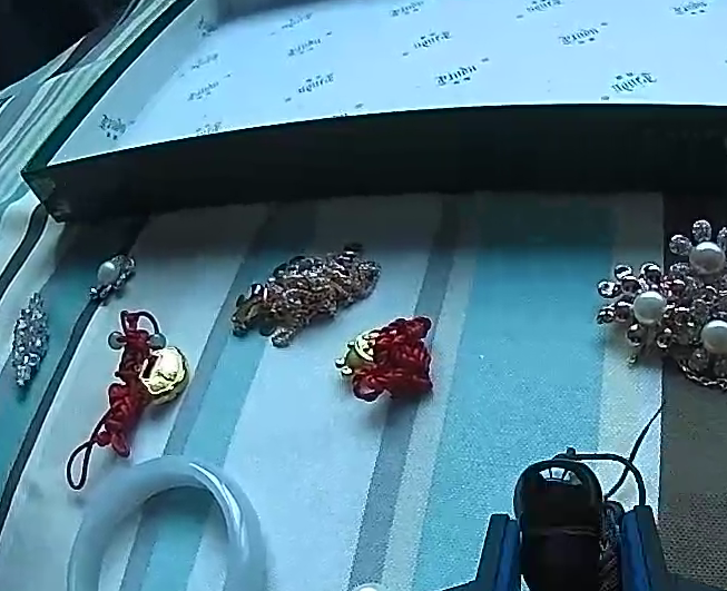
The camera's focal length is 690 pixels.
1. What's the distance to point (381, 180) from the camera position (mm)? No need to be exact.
241 millimetres.
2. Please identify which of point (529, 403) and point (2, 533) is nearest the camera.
Point (529, 403).
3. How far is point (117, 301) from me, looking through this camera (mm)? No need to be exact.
267 millimetres.
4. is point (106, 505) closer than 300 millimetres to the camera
Yep.
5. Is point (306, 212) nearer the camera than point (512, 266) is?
Nope.
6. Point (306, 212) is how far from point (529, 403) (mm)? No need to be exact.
122 millimetres.
